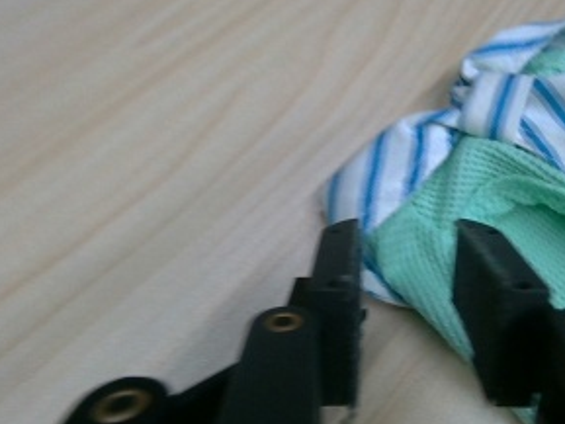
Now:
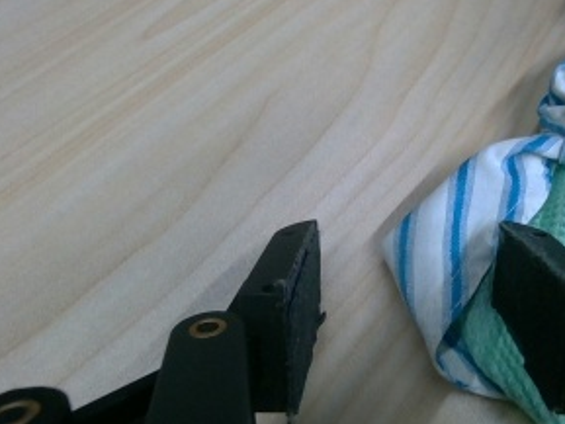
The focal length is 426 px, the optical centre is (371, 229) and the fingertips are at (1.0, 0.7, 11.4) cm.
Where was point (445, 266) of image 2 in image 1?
[361, 206]
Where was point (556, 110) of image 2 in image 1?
[460, 90]
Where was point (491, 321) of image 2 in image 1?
[398, 248]
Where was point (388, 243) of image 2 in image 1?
[323, 194]
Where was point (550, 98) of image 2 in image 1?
[460, 81]
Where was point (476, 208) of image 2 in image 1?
[389, 163]
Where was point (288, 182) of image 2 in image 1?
[250, 153]
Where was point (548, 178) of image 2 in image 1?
[449, 142]
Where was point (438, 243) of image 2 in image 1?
[357, 189]
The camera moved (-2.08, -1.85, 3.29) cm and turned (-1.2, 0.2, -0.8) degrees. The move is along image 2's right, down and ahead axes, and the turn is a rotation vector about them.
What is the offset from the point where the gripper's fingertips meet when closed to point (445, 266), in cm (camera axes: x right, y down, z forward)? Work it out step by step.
Same point in image 1: (361, 206)
Lens distortion: small
With the camera's turn undone = (361, 206) rotated by (1.2, -0.2, 0.8) degrees = (360, 197)
Disparity in x = 360 − 445 = -85 px
Pixels from centre = 360 − 371 = -11 px
Depth = (focal length × move right − pixels from centre × move ahead) / disparity = (426 × (-2.08) − (-11) × 3.29) / (-85) = (-886.08 − (-36.19)) / (-85) = -849.89 / (-85) = 10.0 cm
Right of the camera = (x − centre x) × depth / focal length = (445 − 371) × 10.0 / 426 = 1.7 cm
Down from the camera = (y − centre y) × depth / focal length = (266 − 229) × 10.0 / 426 = 0.9 cm
From the fingertips = (right, down, depth) − fingertips = (1.7, 0.9, 10.0) − (1.0, 0.7, 11.4) = (0.7, 0.2, -1.4) cm
Between the fingers? yes
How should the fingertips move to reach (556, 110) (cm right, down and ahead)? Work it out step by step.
Same point in image 1: (460, 90)
Lens distortion: small
With the camera's turn undone = (460, 90) rotated by (1.2, -0.2, 0.8) degrees = (461, 81)
Disparity in x = 461 − 556 = -95 px
Pixels from centre = 461 − 371 = 90 px
Depth = (focal length × move right − pixels from centre × move ahead) / disparity = (426 × (-2.08) − 90 × 3.29) / (-95) = (-886.08 − 296.1) / (-95) = -1182.18 / (-95) = 12.4 cm
Right of the camera = (x − centre x) × depth / focal length = (556 − 371) × 12.4 / 426 = 5.4 cm
Down from the camera = (y − centre y) × depth / focal length = (110 − 229) × 12.4 / 426 = -3.5 cm
From the fingertips = (right, down, depth) − fingertips = (5.4, -3.5, 12.4) − (1.0, 0.7, 11.4) = (4.4, -4.2, 1.0) cm
Between the fingers? no
